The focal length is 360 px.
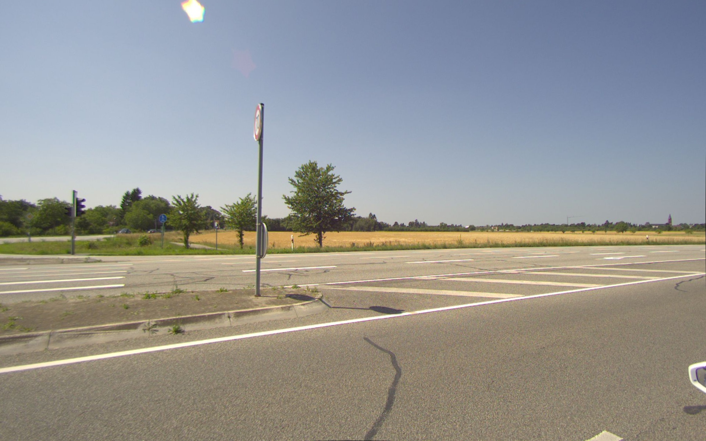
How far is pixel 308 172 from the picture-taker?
3055 centimetres

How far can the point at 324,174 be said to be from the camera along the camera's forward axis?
3145 centimetres

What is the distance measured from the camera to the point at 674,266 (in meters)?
12.8

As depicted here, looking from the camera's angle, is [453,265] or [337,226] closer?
[453,265]

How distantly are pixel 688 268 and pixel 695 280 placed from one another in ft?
10.1

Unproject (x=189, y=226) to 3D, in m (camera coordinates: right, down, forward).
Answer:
(-16.97, 0.36, 37.06)

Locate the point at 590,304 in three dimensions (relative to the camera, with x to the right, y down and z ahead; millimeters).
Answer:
(4240, 1419, 6535)

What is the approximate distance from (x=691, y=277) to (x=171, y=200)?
39.9m

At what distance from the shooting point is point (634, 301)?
704 centimetres

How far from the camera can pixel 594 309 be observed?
6.26 metres

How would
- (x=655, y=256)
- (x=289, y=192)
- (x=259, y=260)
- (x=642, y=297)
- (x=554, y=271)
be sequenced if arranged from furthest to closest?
1. (x=289, y=192)
2. (x=655, y=256)
3. (x=259, y=260)
4. (x=554, y=271)
5. (x=642, y=297)

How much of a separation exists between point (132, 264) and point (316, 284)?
7.78 meters

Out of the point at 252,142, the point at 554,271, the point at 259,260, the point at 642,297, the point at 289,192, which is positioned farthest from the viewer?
the point at 289,192

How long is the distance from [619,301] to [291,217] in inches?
1114

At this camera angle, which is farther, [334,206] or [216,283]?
[334,206]

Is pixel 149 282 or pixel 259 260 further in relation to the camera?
pixel 259 260

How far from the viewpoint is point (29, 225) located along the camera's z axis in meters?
77.4

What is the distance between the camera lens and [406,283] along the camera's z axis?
27.4 ft

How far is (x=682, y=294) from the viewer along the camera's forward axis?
25.5 feet

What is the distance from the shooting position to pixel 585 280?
30.7ft

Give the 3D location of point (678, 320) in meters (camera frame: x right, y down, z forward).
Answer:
(5.06, 1.46, 5.67)

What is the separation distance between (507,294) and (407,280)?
7.56 ft

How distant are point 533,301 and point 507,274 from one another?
11.3ft
